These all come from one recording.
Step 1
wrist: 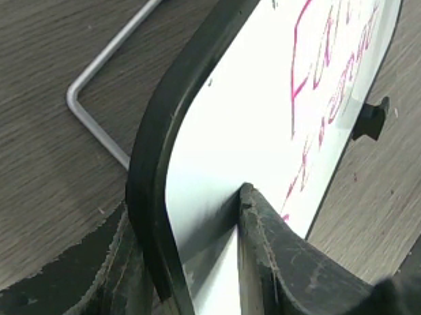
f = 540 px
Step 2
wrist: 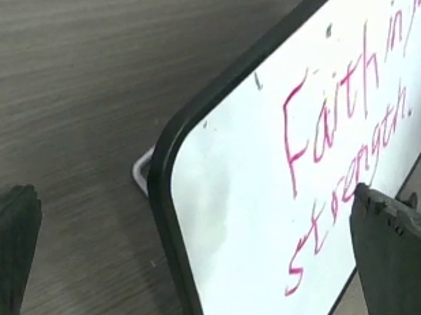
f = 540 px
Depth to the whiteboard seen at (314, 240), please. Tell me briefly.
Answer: Depth: 27.6 cm.
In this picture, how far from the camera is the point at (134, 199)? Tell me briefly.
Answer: 30.4 cm.
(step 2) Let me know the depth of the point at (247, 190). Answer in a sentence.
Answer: The point at (247, 190) sits about 20.4 cm away.
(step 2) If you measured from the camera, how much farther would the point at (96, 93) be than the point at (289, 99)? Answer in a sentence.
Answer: The point at (96, 93) sits 9.6 cm further back.
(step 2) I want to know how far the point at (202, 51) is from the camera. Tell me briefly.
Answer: 36.3 cm from the camera.
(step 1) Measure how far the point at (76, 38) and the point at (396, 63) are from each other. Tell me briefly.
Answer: Looks like 29.7 cm.
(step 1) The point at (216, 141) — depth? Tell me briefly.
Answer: Roughly 11.6 cm.
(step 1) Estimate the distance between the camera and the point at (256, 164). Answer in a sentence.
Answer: The camera is 15.4 cm from the point at (256, 164).
